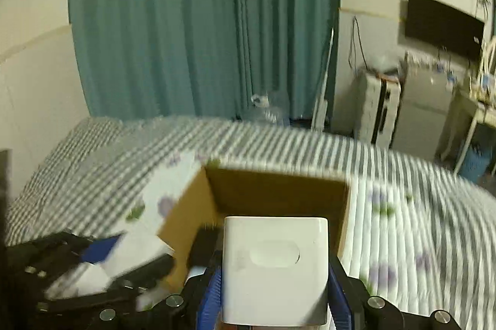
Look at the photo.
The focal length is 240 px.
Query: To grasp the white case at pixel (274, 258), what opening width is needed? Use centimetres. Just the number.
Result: 4.7
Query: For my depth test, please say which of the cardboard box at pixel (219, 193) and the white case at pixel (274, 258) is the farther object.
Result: cardboard box
